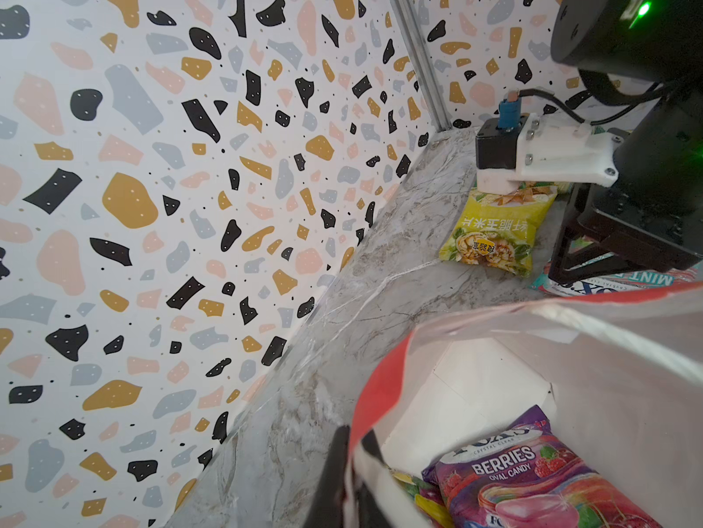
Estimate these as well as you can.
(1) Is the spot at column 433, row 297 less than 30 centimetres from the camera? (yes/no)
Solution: No
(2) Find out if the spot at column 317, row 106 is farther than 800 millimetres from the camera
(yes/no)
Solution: No
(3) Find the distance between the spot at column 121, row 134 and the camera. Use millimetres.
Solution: ~392 millimetres
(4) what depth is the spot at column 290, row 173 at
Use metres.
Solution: ~0.548 metres
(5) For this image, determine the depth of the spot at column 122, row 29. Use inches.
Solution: ~15.0 inches
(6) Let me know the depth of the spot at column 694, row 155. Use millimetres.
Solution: ~154 millimetres
